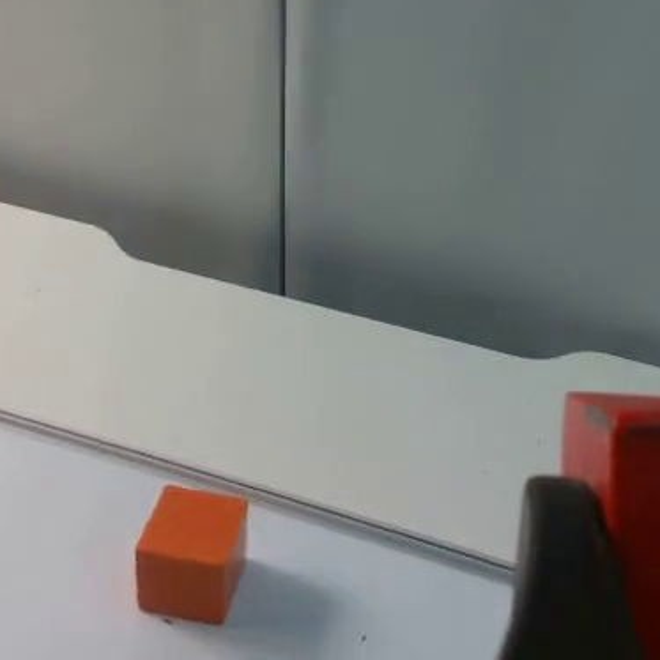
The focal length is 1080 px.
Suppose a camera move to centre the orange cube located at (x=193, y=537) is too large. Which side of centre will the orange cube located at (x=193, y=537) end up on, right or left?

right

If I flick the whiteboard located at (x=2, y=528) sideways toward whichever left-or-right border of the image is farthest, does it go right or left?

right

If the orange cube located at (x=193, y=537) were slid sideways to the nearer side edge of the photo, which edge would it reach, right or left?

left

